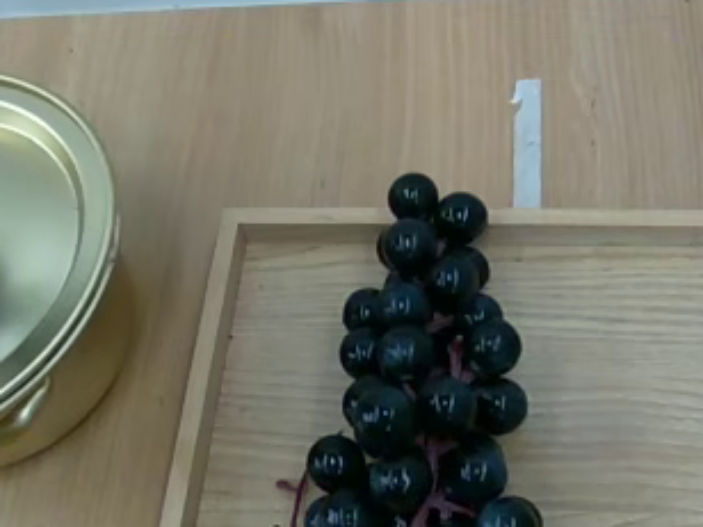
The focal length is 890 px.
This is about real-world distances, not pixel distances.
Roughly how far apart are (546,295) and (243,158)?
16.4cm

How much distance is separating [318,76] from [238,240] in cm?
11.4

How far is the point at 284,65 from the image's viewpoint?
0.465 m

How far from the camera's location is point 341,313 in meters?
0.372

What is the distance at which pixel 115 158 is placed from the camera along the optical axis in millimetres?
451

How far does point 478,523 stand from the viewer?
0.909ft

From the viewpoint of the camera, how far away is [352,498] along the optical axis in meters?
0.287

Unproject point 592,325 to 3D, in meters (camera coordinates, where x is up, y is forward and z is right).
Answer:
(-0.025, 0.351, 0.096)

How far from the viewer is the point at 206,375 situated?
350mm

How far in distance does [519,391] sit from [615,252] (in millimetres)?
86

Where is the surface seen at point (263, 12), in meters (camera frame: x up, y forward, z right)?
(0.130, 0.487, -0.045)

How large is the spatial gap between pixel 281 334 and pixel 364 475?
9.1cm

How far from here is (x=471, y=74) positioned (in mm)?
442

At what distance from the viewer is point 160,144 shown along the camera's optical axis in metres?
0.450

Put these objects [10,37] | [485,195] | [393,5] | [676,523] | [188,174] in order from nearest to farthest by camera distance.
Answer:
[676,523] < [485,195] < [188,174] < [393,5] < [10,37]

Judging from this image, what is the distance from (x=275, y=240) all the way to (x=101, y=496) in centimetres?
13.0

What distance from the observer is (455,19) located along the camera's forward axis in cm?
46.2

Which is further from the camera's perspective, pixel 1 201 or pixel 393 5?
pixel 393 5

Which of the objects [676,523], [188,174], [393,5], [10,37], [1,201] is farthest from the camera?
[10,37]

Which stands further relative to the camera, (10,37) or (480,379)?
(10,37)

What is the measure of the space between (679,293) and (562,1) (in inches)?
7.03

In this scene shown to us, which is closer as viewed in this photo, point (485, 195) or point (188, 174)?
point (485, 195)

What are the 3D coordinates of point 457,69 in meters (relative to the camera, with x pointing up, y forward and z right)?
(0.093, 0.444, 0.052)
